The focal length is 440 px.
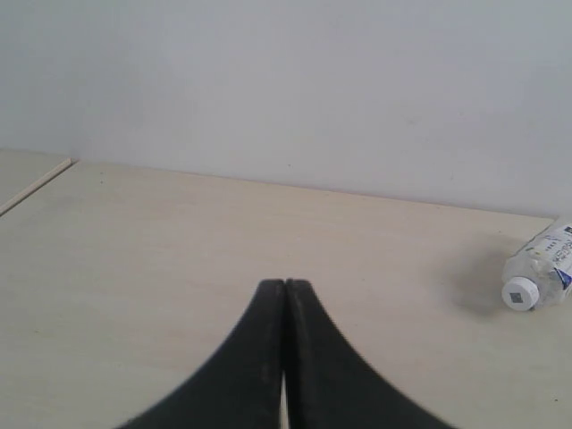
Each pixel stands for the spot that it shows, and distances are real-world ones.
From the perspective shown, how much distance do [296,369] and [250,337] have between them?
1.0 cm

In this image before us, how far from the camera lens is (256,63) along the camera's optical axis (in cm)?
60.1

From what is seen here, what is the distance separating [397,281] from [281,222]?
173mm

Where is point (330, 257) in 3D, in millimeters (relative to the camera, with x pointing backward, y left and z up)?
(-525, -55, -76)

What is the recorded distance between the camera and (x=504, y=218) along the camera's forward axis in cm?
65.5

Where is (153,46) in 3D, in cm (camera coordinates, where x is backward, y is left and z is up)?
(-60.8, 18.0, 20.4)

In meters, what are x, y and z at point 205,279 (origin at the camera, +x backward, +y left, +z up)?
(-0.470, 0.085, -0.090)

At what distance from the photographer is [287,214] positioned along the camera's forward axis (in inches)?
24.12

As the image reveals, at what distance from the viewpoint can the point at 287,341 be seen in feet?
0.321

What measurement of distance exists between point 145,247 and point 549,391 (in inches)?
16.70

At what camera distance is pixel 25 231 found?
0.527 metres

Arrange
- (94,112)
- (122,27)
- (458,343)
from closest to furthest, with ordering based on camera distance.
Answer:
(458,343) < (122,27) < (94,112)

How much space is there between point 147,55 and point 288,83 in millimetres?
201

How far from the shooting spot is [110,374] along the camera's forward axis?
35.6 centimetres

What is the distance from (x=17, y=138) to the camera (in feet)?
2.352

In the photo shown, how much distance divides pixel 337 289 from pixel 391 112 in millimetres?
275

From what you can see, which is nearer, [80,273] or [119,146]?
[80,273]

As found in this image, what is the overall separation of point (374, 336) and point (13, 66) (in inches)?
24.63

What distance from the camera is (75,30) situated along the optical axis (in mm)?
612

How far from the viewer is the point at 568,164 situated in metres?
0.625

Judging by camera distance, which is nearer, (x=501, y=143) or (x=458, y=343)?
(x=458, y=343)

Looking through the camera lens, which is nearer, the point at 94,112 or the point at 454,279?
the point at 454,279

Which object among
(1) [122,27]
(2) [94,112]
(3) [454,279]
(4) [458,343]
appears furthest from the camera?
(2) [94,112]
